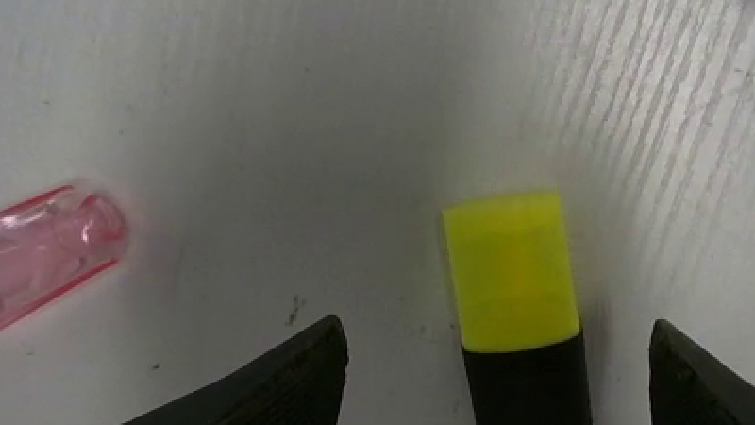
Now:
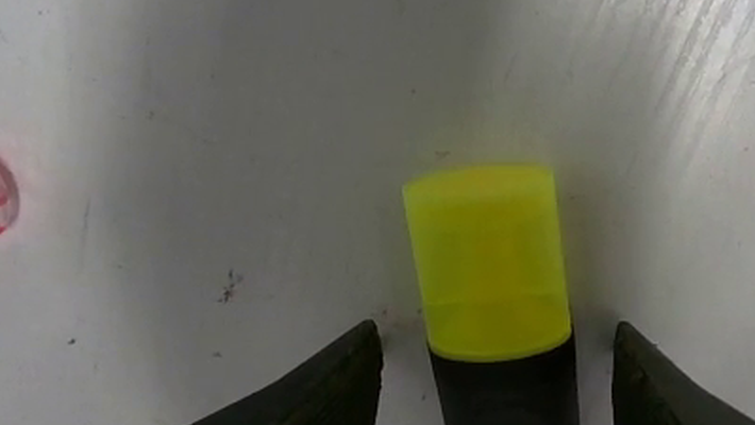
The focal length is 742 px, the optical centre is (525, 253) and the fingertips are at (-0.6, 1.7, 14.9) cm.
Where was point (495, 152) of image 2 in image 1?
[512, 185]
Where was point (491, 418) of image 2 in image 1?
[516, 407]
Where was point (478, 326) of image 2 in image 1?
[503, 321]
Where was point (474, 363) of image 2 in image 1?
[500, 354]
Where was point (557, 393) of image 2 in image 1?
[571, 382]
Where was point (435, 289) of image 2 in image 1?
[467, 292]
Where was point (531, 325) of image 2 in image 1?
[547, 319]
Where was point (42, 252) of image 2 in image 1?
[142, 285]
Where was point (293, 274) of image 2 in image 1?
[348, 298]
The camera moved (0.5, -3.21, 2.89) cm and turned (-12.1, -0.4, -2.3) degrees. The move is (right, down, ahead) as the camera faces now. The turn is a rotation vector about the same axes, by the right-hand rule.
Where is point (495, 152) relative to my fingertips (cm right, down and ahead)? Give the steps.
In image 1: (512, 185)
Lens distortion: small
Corrected for the turn = (512, 185) rotated by (12.1, 0.4, 2.3) degrees = (523, 21)
Parallax in y = 21 − 152 = -131 px
Pixels from centre = 21 − 253 = -232 px
Depth = (focal length × move down − pixels from centre × move ahead) / parallax = (742 × (-3.21) − (-232) × 2.89) / (-131) = (-2381.82 − (-670.48)) / (-131) = -1711.34 / (-131) = 13.1 cm
Right of the camera = (x − centre x) × depth / focal length = (495 − 525) × 13.1 / 742 = -0.5 cm
Down from the camera = (y − centre y) × depth / focal length = (152 − 253) × 13.1 / 742 = -1.8 cm
From the fingertips = (right, down, depth) − fingertips = (-0.5, -1.8, 13.1) − (-0.6, 1.7, 14.9) = (0.1, -3.5, -1.8) cm
If I closed now, would that point be between the fingertips? no
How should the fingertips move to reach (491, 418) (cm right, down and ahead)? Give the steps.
In image 1: (516, 407)
Lens distortion: small
Corrected for the turn = (516, 407) rotated by (12.1, 0.4, 2.3) degrees = (518, 248)
Parallax in y = 248 − 418 = -170 px
Pixels from centre = 248 − 253 = -5 px
Depth = (focal length × move down − pixels from centre × move ahead) / parallax = (742 × (-3.21) − (-5) × 2.89) / (-170) = (-2381.82 − (-14.45)) / (-170) = -2367.37 / (-170) = 13.9 cm
Right of the camera = (x − centre x) × depth / focal length = (491 − 525) × 13.9 / 742 = -0.6 cm
Down from the camera = (y − centre y) × depth / focal length = (418 − 253) × 13.9 / 742 = 3.1 cm
From the fingertips = (right, down, depth) − fingertips = (-0.6, 3.1, 13.9) − (-0.6, 1.7, 14.9) = (0.0, 1.4, -1.0) cm
If I closed now, would that point be between the fingertips? yes
